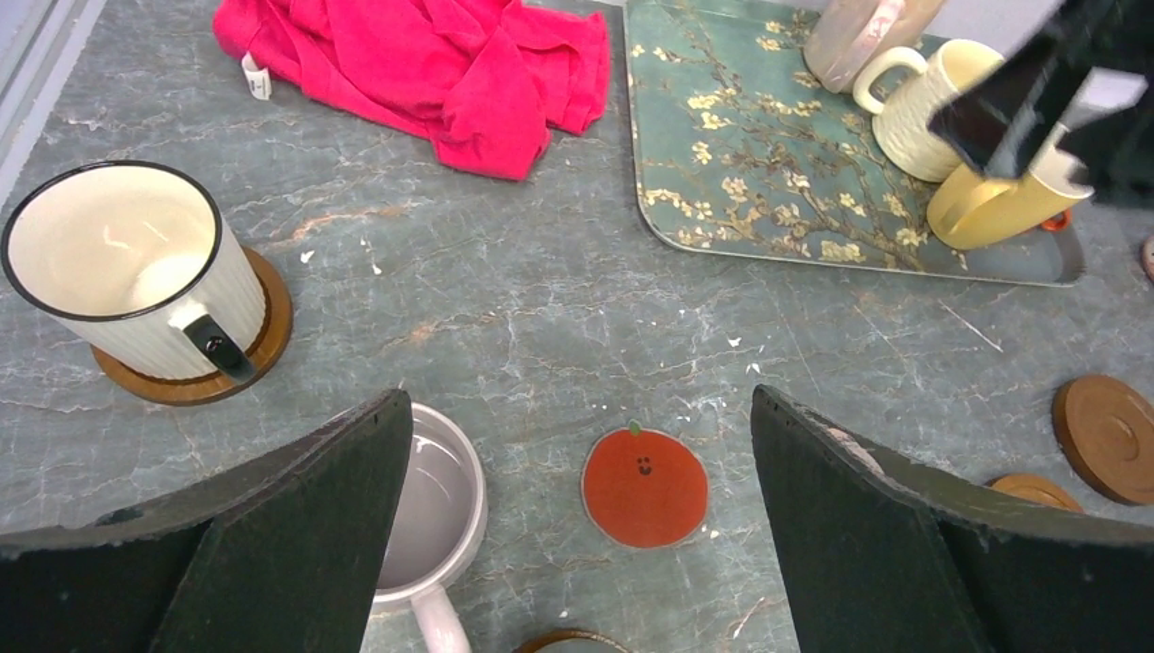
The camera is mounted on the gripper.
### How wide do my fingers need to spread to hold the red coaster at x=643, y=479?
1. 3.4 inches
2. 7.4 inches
1.

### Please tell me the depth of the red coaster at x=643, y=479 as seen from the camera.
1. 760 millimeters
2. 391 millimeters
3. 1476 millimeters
2.

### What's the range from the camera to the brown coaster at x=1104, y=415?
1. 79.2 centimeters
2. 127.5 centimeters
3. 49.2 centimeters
3.

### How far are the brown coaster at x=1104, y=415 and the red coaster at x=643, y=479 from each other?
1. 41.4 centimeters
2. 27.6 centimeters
1.

